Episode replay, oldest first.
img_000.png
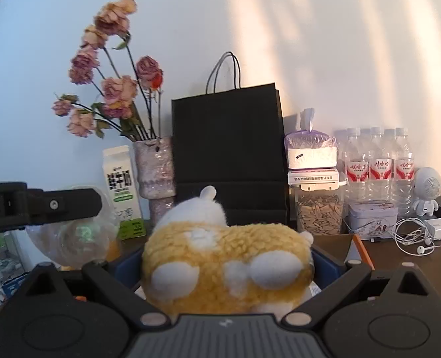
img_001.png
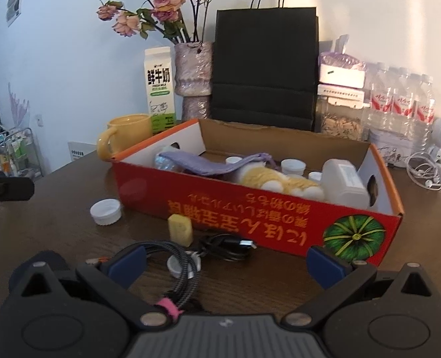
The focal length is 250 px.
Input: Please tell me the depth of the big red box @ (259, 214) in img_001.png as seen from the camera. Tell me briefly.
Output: Close to 23.2cm.
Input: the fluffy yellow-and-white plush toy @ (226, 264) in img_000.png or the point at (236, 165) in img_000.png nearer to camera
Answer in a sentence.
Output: That's the fluffy yellow-and-white plush toy @ (226, 264) in img_000.png.
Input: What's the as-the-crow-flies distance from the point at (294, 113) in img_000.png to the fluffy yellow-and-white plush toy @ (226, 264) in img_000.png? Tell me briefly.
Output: About 53.9cm apart.
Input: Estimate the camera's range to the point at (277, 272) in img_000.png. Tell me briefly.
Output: Roughly 10.0cm.
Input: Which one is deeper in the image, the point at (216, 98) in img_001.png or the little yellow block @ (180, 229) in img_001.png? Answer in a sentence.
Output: It would be the point at (216, 98) in img_001.png.
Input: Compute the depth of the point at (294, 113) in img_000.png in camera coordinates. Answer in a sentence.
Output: It's roughly 57.4cm from the lens.
